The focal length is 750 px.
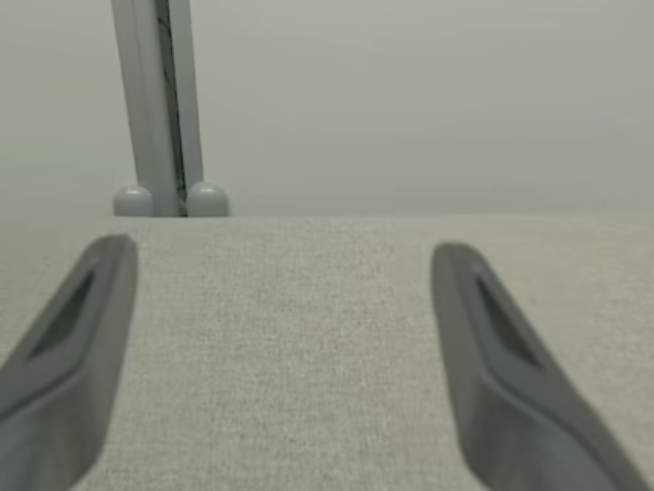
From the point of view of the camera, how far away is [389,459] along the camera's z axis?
0.821 ft

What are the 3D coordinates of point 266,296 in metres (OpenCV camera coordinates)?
(-0.028, 0.022, 0.332)

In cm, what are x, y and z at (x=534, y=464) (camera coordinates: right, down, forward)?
(2.1, 2.2, 7.6)

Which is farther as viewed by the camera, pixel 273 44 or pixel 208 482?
pixel 273 44

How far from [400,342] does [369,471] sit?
2.75 inches

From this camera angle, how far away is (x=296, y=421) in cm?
26.4

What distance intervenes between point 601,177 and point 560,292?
15.47 inches

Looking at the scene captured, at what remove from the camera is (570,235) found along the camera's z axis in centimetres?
39.1

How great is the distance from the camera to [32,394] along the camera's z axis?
0.077 meters

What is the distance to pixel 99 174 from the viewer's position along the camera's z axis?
2.259ft

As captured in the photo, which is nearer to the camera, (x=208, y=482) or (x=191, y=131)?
(x=208, y=482)

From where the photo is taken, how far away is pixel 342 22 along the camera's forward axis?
0.622m

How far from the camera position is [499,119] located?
2.188 ft

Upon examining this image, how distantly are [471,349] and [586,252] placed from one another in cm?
30.6

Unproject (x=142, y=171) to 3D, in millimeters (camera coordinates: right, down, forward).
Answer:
(-173, -70, 689)

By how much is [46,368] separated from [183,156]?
62.3 centimetres

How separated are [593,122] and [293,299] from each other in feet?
1.446

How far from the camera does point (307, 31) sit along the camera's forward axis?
0.625 meters

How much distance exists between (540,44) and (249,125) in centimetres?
26.0

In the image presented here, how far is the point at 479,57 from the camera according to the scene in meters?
0.636
